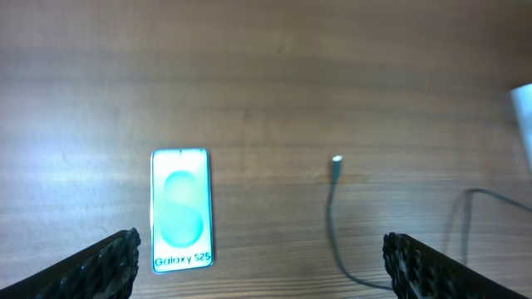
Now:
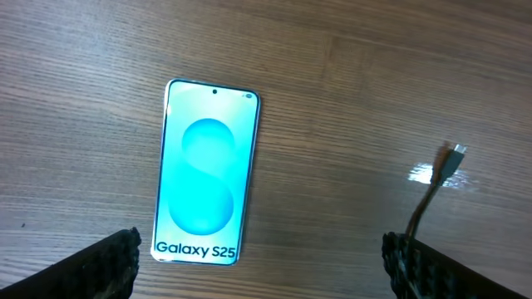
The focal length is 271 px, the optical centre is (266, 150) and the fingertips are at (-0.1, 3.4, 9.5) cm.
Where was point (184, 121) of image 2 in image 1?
[163, 175]
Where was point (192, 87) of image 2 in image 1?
[166, 154]
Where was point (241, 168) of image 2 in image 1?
[204, 197]
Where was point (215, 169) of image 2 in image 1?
[187, 201]
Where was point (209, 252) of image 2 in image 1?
[192, 259]
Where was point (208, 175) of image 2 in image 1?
[183, 206]
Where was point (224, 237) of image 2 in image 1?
[200, 245]
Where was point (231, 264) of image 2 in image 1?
[209, 265]
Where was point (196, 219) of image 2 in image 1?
[179, 237]
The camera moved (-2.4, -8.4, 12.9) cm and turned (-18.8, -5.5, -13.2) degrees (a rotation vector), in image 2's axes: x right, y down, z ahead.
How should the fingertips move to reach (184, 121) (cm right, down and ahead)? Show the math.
In image 1: (163, 175)
Lens distortion: small
Without the rotation = (163, 175) rotated by (18.8, 5.5, 13.2) degrees = (196, 64)
Parallax in y = 64 − 121 = -57 px
Pixels from centre = 64 − 150 = -86 px
Depth = (focal length × move down − pixels from centre × move ahead) / parallax = (271 × (-8.4) − (-86) × 12.9) / (-57) = (-2276.4 − (-1109.4)) / (-57) = -1167 / (-57) = 20.5 cm
Right of the camera = (x − centre x) × depth / focal length = (184 − 266) × 20.5 / 271 = -6.2 cm
Down from the camera = (y − centre y) × depth / focal length = (121 − 150) × 20.5 / 271 = -2.2 cm
From the fingertips = (right, down, depth) − fingertips = (-6.2, -2.2, 20.5) − (-0.1, 3.4, 9.5) = (-6.1, -5.6, 11.0) cm
Between the fingers? no
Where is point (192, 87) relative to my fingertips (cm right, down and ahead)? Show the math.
In image 1: (166, 154)
Lens distortion: small
Without the rotation = (166, 154) rotated by (18.8, 5.5, 13.2) degrees = (202, 43)
Parallax in y = 43 − 87 = -44 px
Pixels from centre = 43 − 150 = -107 px
Depth = (focal length × move down − pixels from centre × move ahead) / parallax = (271 × (-8.4) − (-107) × 12.9) / (-44) = (-2276.4 − (-1380.3)) / (-44) = -896.1 / (-44) = 20.4 cm
Right of the camera = (x − centre x) × depth / focal length = (192 − 266) × 20.4 / 271 = -5.6 cm
Down from the camera = (y − centre y) × depth / focal length = (87 − 150) × 20.4 / 271 = -4.7 cm
From the fingertips = (right, down, depth) − fingertips = (-5.6, -4.7, 20.4) − (-0.1, 3.4, 9.5) = (-5.5, -8.1, 10.9) cm
Between the fingers? no
